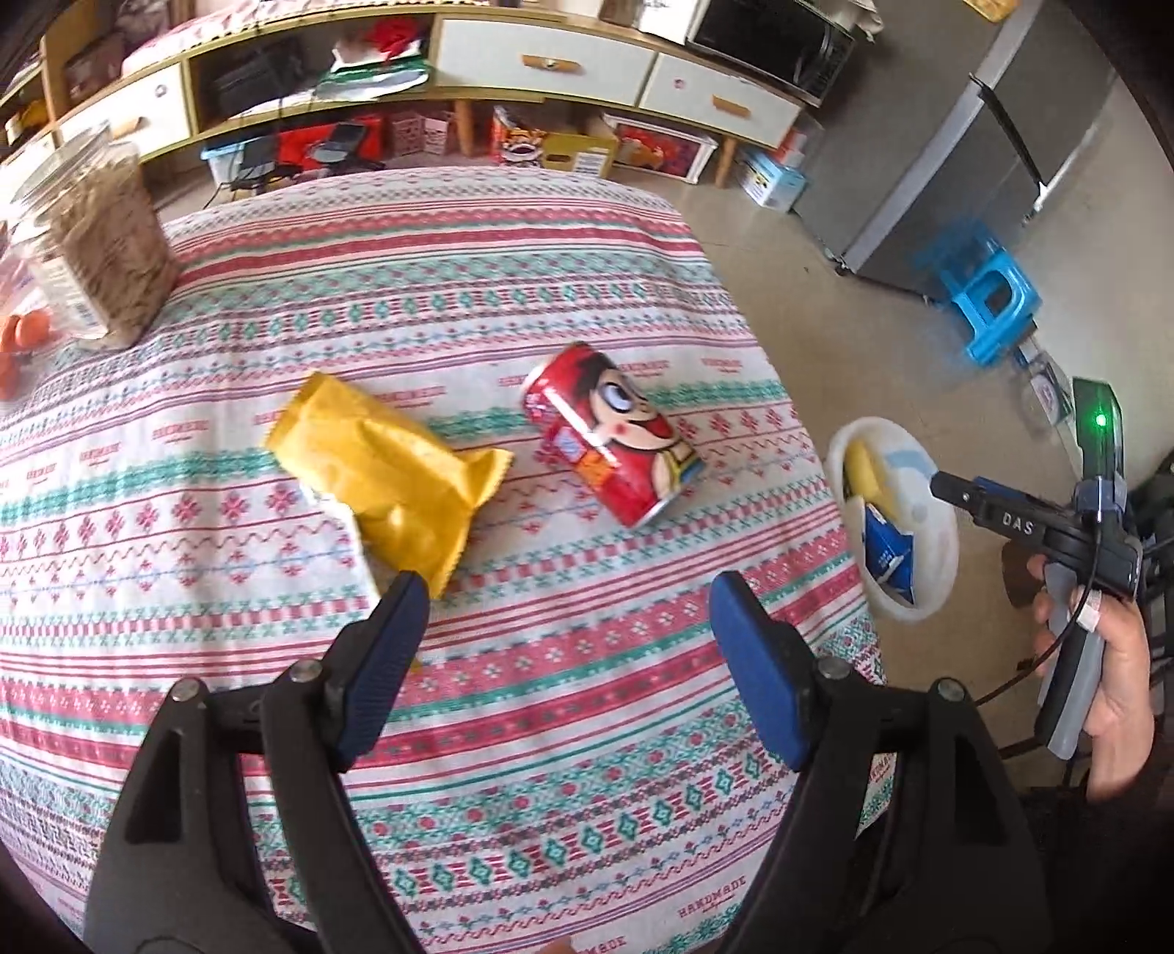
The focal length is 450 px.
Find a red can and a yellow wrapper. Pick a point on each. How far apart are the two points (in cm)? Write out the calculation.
Red can: at (613, 434), depth ~ 19.5 cm
Yellow wrapper: at (382, 470), depth ~ 19.0 cm
Gap in the image plane ~ 10.4 cm
Depth gap = 19.5 - 19.0 = 0.5 cm
Straight-line distance = sqrt(gap in the image plane**2 + depth gap**2) = sqrt(10.4**2 + 0.5**2) = 10.4 cm
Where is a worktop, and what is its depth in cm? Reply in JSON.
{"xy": [588, 734], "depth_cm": 17.6}
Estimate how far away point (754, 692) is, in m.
0.082
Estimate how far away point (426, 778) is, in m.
0.151
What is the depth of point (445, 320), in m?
0.258
